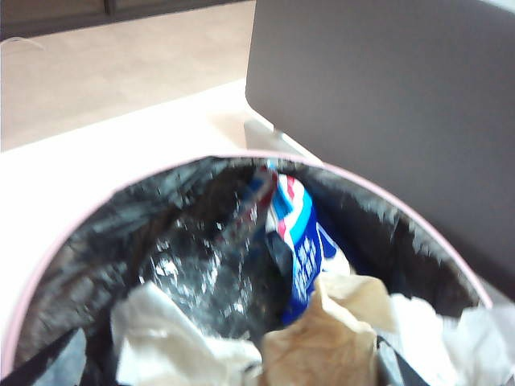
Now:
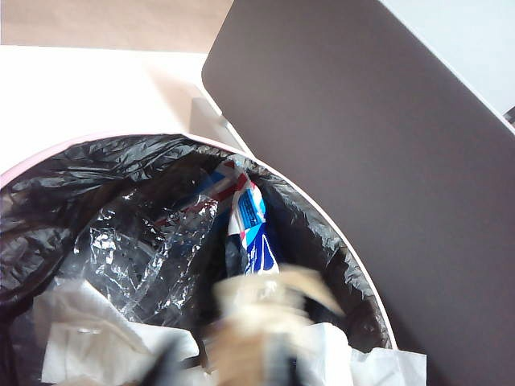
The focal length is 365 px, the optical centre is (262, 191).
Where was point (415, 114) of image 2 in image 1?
[465, 56]
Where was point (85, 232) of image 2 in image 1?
[147, 263]
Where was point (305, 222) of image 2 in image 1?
[355, 202]
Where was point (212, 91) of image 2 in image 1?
[258, 109]
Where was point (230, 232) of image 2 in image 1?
[267, 231]
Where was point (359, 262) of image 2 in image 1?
[426, 228]
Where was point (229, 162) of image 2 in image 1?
[263, 167]
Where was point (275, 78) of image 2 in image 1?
[311, 75]
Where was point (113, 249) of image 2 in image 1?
[175, 273]
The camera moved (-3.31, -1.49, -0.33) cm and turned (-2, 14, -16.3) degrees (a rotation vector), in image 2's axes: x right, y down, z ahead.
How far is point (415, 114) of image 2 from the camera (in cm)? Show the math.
Match in image 1: (465, 56)
Lens distortion: small
Without the rotation = (465, 56) rotated by (2, -14, 16.3) degrees = (390, 101)
Shift in x = 390 - 415 = -25 px
Pixels from centre = 390 - 262 = 128 px
Depth = (focal length · move right - pixels from centre · move ahead) / shift = (365 · (-3.31) - 128 · (-0.33)) / (-25) = (-1208.15 - (-42.24)) / (-25) = -1165.91 / (-25) = 46.6 cm
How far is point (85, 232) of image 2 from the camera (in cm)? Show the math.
Match in image 1: (147, 263)
Lens distortion: small
Without the rotation = (147, 263) rotated by (2, -14, 16.3) degrees = (24, 205)
Shift in x = 24 - 85 = -61 px
Pixels from centre = 24 - 262 = -238 px
Depth = (focal length · move right - pixels from centre · move ahead) / shift = (365 · (-3.31) - (-238) · (-0.33)) / (-61) = (-1208.15 - 78.54) / (-61) = -1286.69 / (-61) = 21.1 cm
